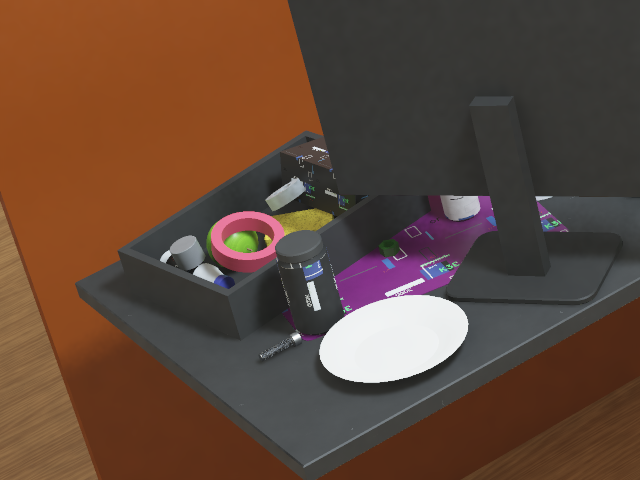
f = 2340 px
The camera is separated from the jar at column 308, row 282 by 319 cm.
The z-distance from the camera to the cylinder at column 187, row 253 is 337 cm.
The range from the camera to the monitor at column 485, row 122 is 311 cm.
